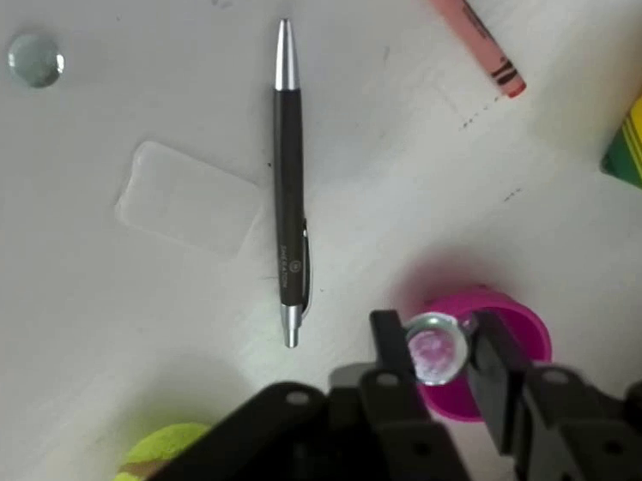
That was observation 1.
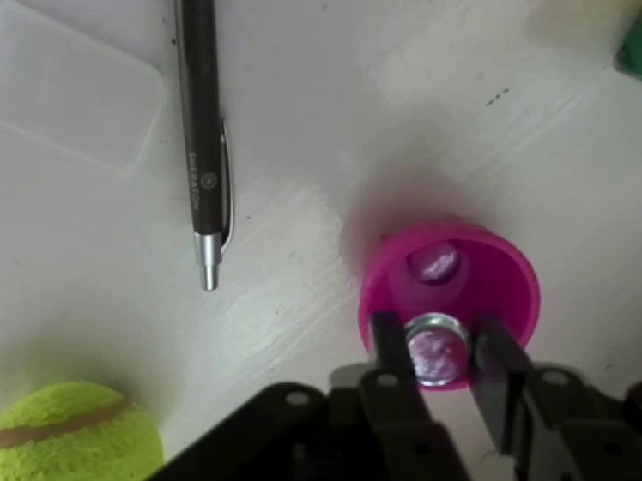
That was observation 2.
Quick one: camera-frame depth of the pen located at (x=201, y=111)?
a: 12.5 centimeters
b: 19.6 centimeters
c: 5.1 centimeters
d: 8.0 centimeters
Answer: b
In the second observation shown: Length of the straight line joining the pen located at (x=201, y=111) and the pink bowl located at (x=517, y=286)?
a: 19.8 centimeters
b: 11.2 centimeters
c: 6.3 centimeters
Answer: b
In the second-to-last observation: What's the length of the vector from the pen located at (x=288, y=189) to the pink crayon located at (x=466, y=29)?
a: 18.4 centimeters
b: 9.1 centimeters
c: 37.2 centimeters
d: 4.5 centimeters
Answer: b
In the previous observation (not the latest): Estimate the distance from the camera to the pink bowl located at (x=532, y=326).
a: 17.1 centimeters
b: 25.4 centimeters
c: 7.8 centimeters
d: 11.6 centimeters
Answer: b
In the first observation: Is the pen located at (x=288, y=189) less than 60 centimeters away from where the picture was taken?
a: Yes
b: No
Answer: a
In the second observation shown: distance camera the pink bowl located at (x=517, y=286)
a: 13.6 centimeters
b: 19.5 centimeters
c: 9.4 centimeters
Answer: b
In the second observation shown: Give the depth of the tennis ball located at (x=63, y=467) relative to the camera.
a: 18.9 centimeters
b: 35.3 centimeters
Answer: a
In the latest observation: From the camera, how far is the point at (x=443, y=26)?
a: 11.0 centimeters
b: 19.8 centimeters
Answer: b
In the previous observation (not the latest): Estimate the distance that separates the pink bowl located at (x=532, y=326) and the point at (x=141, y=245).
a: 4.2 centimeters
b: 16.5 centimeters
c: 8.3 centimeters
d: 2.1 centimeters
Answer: b
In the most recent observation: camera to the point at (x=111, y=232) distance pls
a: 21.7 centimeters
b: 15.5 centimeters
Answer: a
